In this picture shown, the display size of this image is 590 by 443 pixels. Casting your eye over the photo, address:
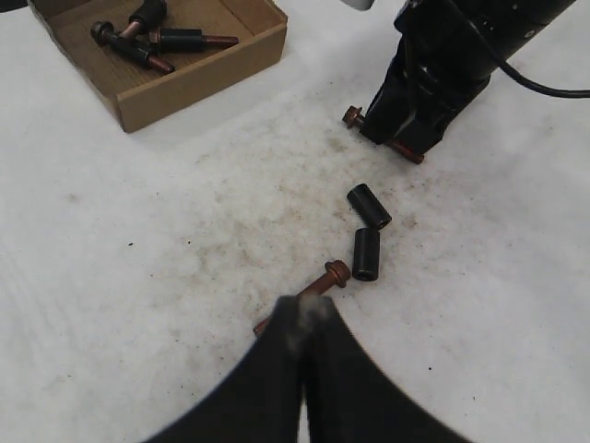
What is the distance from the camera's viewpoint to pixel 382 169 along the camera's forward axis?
0.367m

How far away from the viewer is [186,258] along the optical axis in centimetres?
30.8

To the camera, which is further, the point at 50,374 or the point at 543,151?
the point at 543,151

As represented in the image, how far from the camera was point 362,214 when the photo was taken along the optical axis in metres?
0.335

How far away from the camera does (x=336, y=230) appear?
33.5 centimetres

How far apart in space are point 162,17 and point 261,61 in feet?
0.312

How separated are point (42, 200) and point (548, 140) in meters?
0.411

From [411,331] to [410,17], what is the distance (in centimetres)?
20.5

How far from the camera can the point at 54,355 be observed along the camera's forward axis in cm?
26.8

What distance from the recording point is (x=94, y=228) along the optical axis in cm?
30.9

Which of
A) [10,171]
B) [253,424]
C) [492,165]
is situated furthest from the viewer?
[492,165]

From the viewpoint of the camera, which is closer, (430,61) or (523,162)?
(430,61)

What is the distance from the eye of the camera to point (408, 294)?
12.52 inches

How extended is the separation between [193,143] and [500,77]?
0.978ft

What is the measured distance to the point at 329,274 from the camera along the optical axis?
30.6cm

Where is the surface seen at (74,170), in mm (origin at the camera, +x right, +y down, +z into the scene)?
(-158, -22, 327)

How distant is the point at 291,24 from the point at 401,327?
0.960ft

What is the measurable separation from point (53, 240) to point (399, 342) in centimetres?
23.7

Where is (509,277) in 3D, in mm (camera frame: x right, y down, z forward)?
(156, 55, 336)

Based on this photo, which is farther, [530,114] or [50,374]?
[530,114]

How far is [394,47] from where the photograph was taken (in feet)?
1.440

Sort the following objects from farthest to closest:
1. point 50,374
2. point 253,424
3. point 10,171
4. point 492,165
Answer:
point 492,165 > point 10,171 > point 50,374 > point 253,424

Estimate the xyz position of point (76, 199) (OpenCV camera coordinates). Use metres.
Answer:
(-0.152, -0.001, 0.317)
